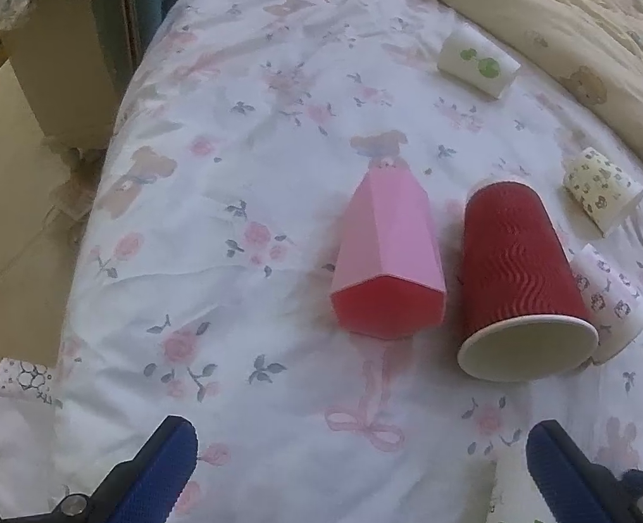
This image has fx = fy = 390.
In the actual world, the red ribbed cup @ (516, 271) is how far from the spot at pixel (147, 233), in cm? Answer in a sentence. The actual distance between the red ribbed cup @ (516, 271) and the spot at pixel (147, 233) is close to 22.2 centimeters.
Where along the depth axis is the pink faceted cup, counting from the camera, in cm? Answer in a sentence. From the viewpoint of this photo, the pink faceted cup is 19.8 centimeters away.
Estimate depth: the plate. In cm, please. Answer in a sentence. There isn't a plate in this view.
